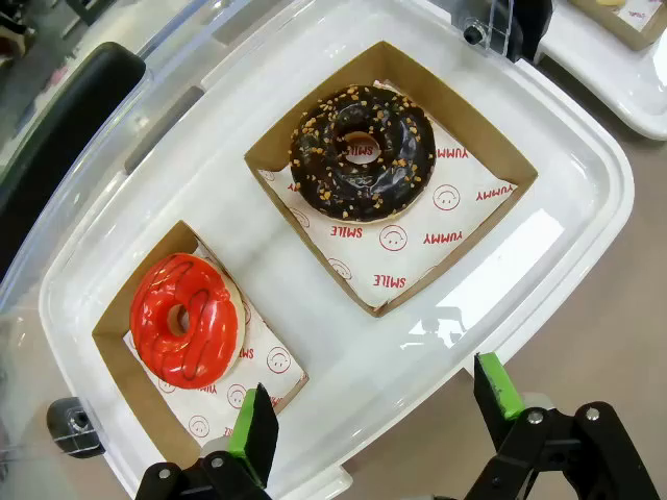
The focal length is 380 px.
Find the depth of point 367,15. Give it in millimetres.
about 255 mm
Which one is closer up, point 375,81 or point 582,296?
point 582,296
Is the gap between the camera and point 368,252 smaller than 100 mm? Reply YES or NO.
NO
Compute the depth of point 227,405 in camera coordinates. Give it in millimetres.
about 253 mm
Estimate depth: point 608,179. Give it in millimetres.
about 197 mm
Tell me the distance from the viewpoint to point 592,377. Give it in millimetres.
about 204 mm
